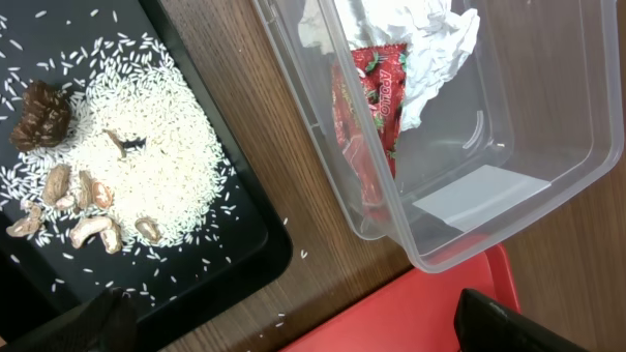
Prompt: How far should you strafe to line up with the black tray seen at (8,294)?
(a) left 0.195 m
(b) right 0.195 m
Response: a

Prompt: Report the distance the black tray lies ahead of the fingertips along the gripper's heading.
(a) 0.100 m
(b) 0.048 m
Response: a

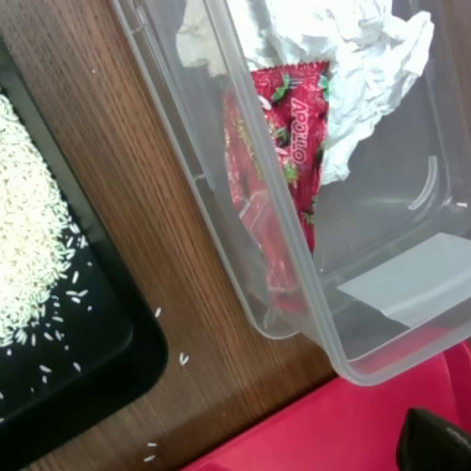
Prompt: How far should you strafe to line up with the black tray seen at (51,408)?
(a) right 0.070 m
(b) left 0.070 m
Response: b

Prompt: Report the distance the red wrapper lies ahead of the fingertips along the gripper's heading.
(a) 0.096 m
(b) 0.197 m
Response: b

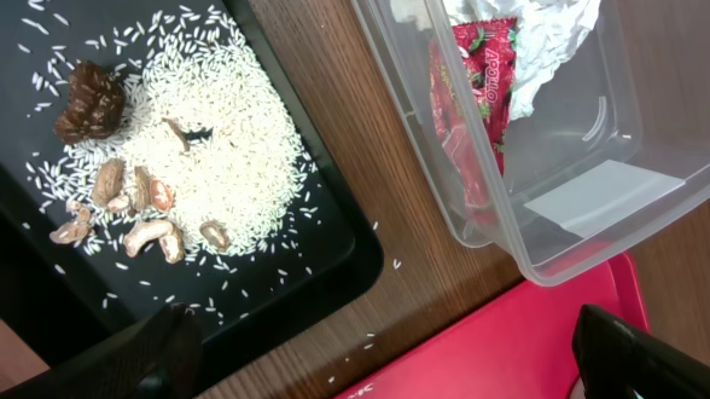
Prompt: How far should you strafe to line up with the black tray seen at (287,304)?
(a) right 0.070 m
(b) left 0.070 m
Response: b

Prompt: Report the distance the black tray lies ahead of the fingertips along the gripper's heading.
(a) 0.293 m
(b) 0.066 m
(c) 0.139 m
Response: c

